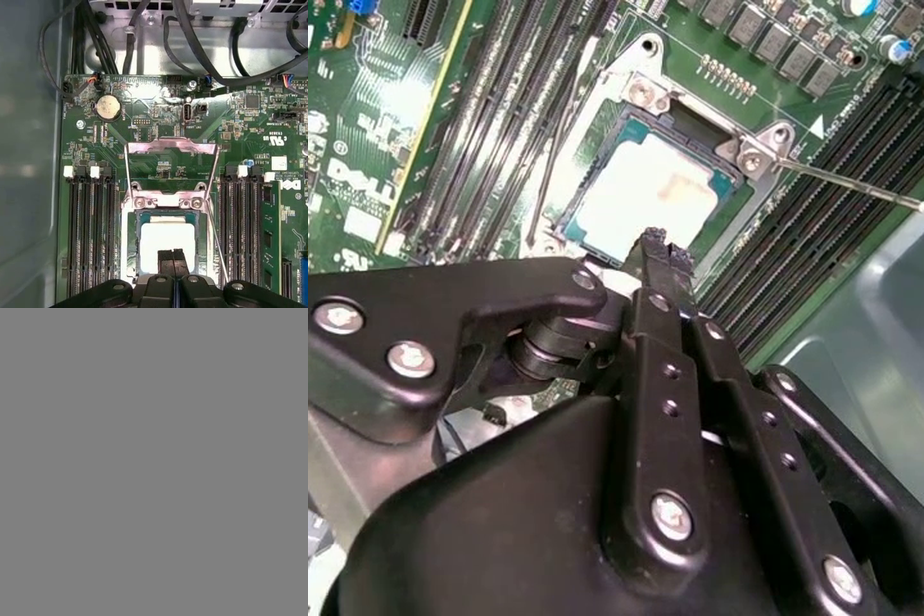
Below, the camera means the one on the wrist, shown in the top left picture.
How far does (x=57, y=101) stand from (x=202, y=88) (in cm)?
12.2

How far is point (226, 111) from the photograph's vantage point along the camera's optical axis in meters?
0.217

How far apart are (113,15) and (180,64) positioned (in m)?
0.084

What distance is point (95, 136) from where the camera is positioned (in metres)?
0.216

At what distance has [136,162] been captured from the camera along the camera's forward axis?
8.42 inches

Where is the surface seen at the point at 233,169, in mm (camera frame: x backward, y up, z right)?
(-207, -13, 65)

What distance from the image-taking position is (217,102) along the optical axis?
0.218 m

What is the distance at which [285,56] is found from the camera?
23.4 centimetres

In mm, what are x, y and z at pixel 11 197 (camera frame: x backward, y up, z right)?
(-147, -25, -82)

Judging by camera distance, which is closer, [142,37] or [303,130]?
[303,130]

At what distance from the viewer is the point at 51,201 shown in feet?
0.668

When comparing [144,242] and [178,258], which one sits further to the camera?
[144,242]

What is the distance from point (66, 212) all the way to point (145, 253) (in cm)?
7.3

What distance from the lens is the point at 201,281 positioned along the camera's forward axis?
0.105 metres

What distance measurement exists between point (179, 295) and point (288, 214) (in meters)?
0.147

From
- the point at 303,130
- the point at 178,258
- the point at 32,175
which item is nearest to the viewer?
the point at 178,258

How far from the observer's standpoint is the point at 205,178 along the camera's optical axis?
0.698ft

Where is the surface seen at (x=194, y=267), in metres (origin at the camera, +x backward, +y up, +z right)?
(-0.200, -0.090, 0.032)

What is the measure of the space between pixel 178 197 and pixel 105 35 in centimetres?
16.5

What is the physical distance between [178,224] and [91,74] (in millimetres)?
146

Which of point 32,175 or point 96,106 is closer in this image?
point 32,175

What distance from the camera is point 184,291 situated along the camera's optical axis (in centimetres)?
9.8

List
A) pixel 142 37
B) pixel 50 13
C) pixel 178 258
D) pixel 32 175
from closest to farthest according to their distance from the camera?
pixel 178 258 < pixel 32 175 < pixel 50 13 < pixel 142 37
